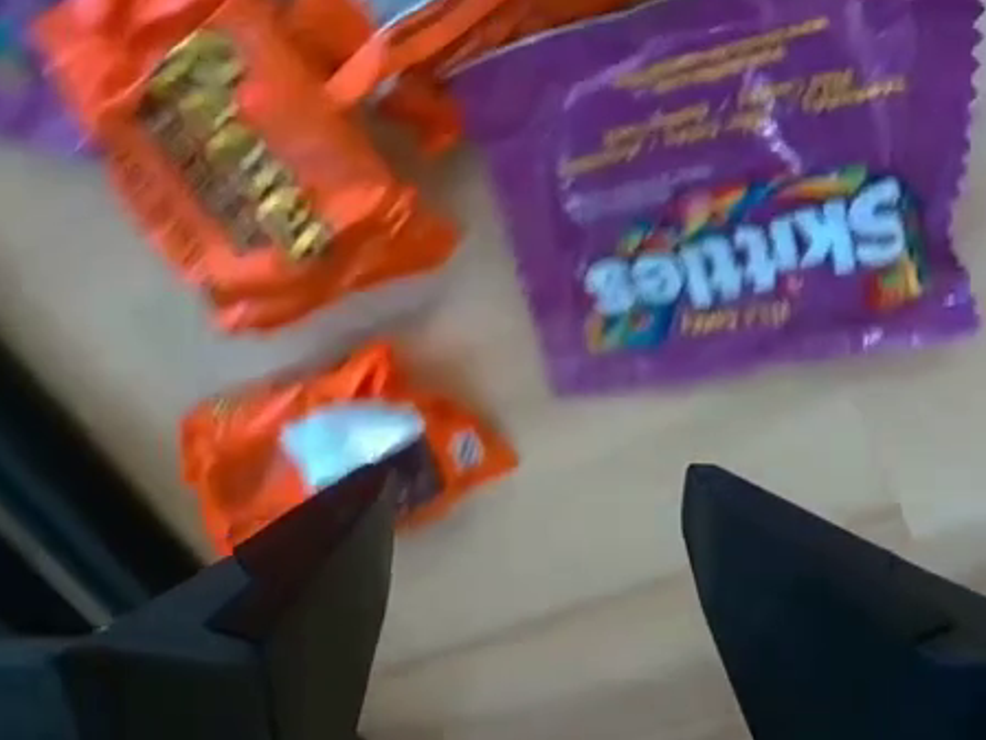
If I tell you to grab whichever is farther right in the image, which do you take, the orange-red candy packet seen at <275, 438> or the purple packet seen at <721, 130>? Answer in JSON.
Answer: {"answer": "the purple packet"}
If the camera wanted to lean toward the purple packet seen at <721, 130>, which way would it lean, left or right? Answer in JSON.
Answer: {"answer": "right"}
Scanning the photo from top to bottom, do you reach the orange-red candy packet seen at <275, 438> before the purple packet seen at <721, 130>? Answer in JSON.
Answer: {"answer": "no"}
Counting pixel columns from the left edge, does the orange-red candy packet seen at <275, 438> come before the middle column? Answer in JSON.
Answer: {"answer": "yes"}
